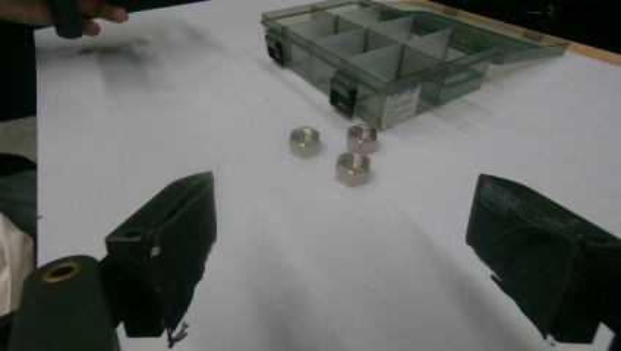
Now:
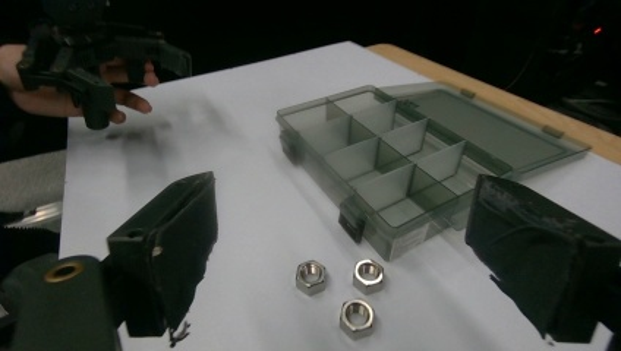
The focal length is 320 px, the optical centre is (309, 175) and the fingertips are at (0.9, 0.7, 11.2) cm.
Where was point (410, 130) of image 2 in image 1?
[398, 24]
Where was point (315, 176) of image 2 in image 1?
[303, 74]
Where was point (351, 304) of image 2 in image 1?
[346, 155]
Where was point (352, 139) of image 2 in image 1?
[339, 32]
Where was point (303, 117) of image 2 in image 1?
[289, 19]
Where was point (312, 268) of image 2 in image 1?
[305, 132]
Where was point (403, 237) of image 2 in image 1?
[395, 98]
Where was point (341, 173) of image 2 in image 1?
[331, 51]
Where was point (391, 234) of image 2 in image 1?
[384, 90]
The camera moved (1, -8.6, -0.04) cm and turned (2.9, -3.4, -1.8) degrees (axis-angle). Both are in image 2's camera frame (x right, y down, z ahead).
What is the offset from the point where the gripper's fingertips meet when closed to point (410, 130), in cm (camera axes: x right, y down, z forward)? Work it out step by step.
In image 1: (398, 24)
Lens distortion: small
With the camera's turn undone = (398, 24) rotated by (-2.9, 3.4, 1.8) degrees = (421, 44)
Disparity in y = 44 − 130 = -86 px
Pixels from centre = 44 − 175 = -131 px
Depth = (focal length × move down − pixels from centre × move ahead) / disparity = (320 × (-8.6) − (-131) × (-0.04)) / (-86) = (-2752 − 5.24) / (-86) = -2757.24 / (-86) = 32.1 cm
Right of the camera = (x − centre x) × depth / focal length = (410 − 309) × 32.1 / 320 = 10.1 cm
Down from the camera = (y − centre y) × depth / focal length = (130 − 175) × 32.1 / 320 = -4.5 cm
From the fingertips = (right, down, depth) − fingertips = (10.1, -4.5, 32.1) − (0.9, 0.7, 11.2) = (9.2, -5.2, 20.9) cm
Between the fingers? no
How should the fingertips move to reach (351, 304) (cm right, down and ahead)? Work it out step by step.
In image 1: (346, 155)
Lens distortion: small
With the camera's turn undone = (346, 155) rotated by (-2.9, 3.4, 1.8) degrees = (366, 173)
Disparity in y = 173 − 304 = -131 px
Pixels from centre = 173 − 175 = -2 px
Depth = (focal length × move down − pixels from centre × move ahead) / disparity = (320 × (-8.6) − (-2) × (-0.04)) / (-131) = (-2752 − 0.08) / (-131) = -2752.08 / (-131) = 21.0 cm
Right of the camera = (x − centre x) × depth / focal length = (351 − 309) × 21.0 / 320 = 2.8 cm
Down from the camera = (y − centre y) × depth / focal length = (304 − 175) × 21.0 / 320 = 8.5 cm
From the fingertips = (right, down, depth) − fingertips = (2.8, 8.5, 21.0) − (0.9, 0.7, 11.2) = (1.9, 7.8, 9.8) cm
Between the fingers? no
